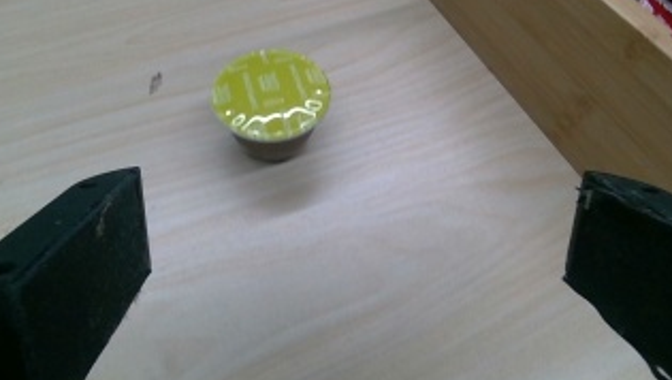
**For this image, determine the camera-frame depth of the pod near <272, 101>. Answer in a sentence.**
Seen from the camera, the pod near <272, 101> lies at a depth of 20.0 centimetres.

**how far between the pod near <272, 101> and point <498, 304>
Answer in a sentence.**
A straight line from the pod near <272, 101> to point <498, 304> would be 12.8 centimetres long.

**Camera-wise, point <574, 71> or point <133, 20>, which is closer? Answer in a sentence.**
From the camera's viewpoint, the closer of point <574, 71> and point <133, 20> is point <574, 71>.

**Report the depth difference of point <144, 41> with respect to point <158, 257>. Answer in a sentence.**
Subtracting the depth of point <158, 257> from that of point <144, 41> gives 6.7 centimetres.

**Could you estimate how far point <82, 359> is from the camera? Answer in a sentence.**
The range from the camera to point <82, 359> is 7.2 centimetres.

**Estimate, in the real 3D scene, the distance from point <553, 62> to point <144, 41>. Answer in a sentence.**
The Euclidean distance from point <553, 62> to point <144, 41> measures 22.5 centimetres.

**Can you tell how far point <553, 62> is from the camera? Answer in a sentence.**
Point <553, 62> appears at a camera distance of 22.2 centimetres.

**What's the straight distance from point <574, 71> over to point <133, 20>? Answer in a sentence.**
From point <574, 71> to point <133, 20> it is 24.8 centimetres.

